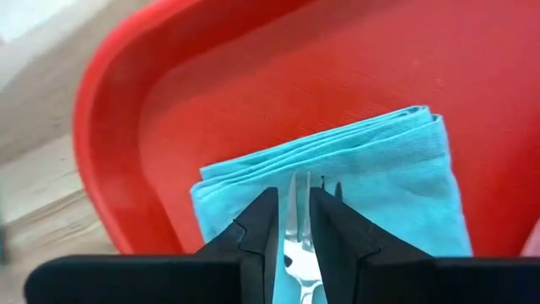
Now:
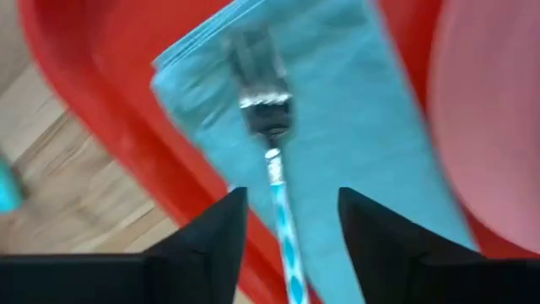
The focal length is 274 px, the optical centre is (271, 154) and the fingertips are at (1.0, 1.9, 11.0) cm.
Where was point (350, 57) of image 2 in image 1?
[420, 224]
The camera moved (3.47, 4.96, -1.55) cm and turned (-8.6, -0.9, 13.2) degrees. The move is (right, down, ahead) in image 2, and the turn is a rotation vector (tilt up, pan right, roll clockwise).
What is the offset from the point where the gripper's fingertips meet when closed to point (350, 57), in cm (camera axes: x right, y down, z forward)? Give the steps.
Match in image 1: (420, 224)
Lens distortion: small
Without the rotation = (420, 224) rotated by (8.6, 0.9, -13.2) degrees = (430, 147)
Shift in y = 147 - 57 = 90 px
Pixels from centre = 147 - 154 = -7 px
Depth = (focal length * move down - pixels from centre * move ahead) / shift = (274 * 4.96 - (-7) * (-1.55)) / 90 = (1359.04 - 10.85) / 90 = 1348.19 / 90 = 15.0 cm
Right of the camera = (x - centre x) * depth / focal length = (350 - 271) * 15.0 / 274 = 4.3 cm
Down from the camera = (y - centre y) * depth / focal length = (57 - 154) * 15.0 / 274 = -5.3 cm
Offset = (right, down, depth) - fingertips = (4.3, -5.3, 15.0) - (1.0, 1.9, 11.0) = (3.3, -7.2, 4.0) cm
Between the fingers? no
